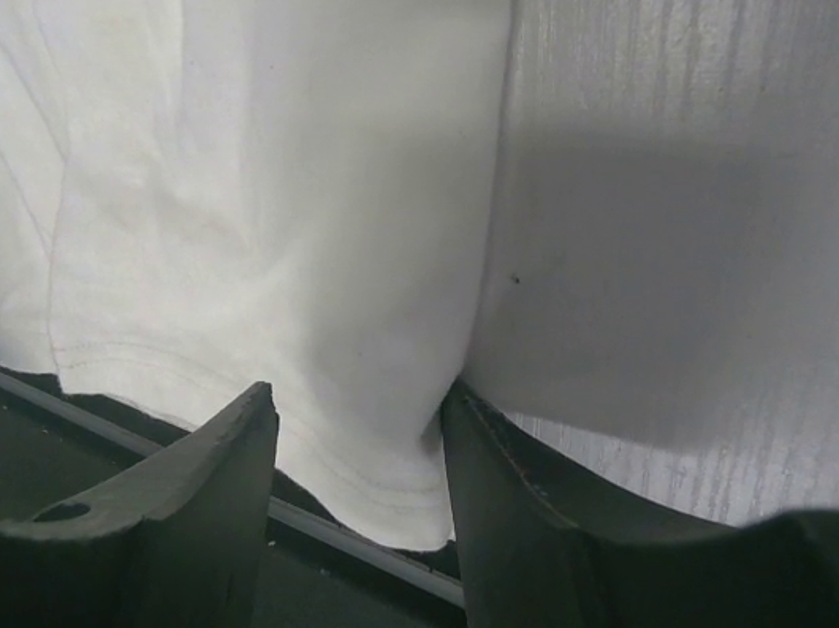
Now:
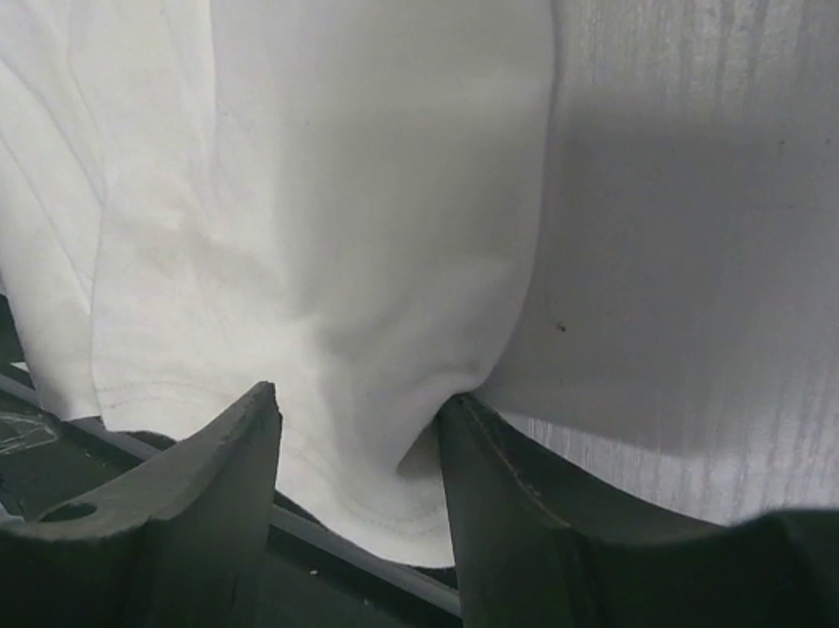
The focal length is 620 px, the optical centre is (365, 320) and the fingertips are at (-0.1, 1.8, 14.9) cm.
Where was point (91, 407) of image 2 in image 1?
[49, 366]
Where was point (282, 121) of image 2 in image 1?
[248, 70]
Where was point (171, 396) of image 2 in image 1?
[130, 357]
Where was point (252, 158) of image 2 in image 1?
[217, 110]
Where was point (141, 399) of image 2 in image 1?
[99, 360]
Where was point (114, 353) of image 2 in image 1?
[73, 312]
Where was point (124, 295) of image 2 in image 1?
[85, 252]
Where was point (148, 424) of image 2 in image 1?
[105, 387]
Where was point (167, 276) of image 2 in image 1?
[129, 233]
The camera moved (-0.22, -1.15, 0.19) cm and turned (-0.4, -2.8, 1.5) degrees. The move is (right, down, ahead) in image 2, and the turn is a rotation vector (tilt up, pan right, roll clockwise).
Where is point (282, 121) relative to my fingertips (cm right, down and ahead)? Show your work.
Match in image 1: (248, 70)
Lens distortion: small
Without the rotation = (248, 70) rotated by (0.4, 2.8, -1.5) degrees = (272, 70)
Parallax in y = 70 - 121 = -51 px
Pixels from centre = 70 - 320 = -250 px
Depth = (focal length * move down - pixels from centre * move ahead) / parallax = (620 * (-1.15) - (-250) * 0.19) / (-51) = (-713 - (-47.5)) / (-51) = -665.5 / (-51) = 13.0 cm
Right of the camera = (x - centre x) * depth / focal length = (282 - 365) * 13.0 / 620 = -1.7 cm
Down from the camera = (y - centre y) * depth / focal length = (121 - 320) * 13.0 / 620 = -4.2 cm
From the fingertips = (right, down, depth) - fingertips = (-1.7, -4.2, 13.0) - (-0.1, 1.8, 14.9) = (-1.6, -6.0, -1.9) cm
Would the fingertips close on that exact spot? no
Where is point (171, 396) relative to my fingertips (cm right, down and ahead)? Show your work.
Match in image 1: (130, 357)
Lens distortion: small
Without the rotation = (130, 357) rotated by (0.4, 2.8, -1.5) degrees = (165, 358)
Parallax in y = 358 - 396 = -38 px
Pixels from centre = 358 - 320 = 38 px
Depth = (focal length * move down - pixels from centre * move ahead) / parallax = (620 * (-1.15) - 38 * 0.19) / (-38) = (-713 - 7.22) / (-38) = -720.22 / (-38) = 19.0 cm
Right of the camera = (x - centre x) * depth / focal length = (171 - 365) * 19.0 / 620 = -5.9 cm
Down from the camera = (y - centre y) * depth / focal length = (396 - 320) * 19.0 / 620 = 2.3 cm
From the fingertips = (right, down, depth) - fingertips = (-5.9, 2.3, 19.0) - (-0.1, 1.8, 14.9) = (-5.8, 0.5, 4.1) cm
Would the fingertips close on that exact spot? no
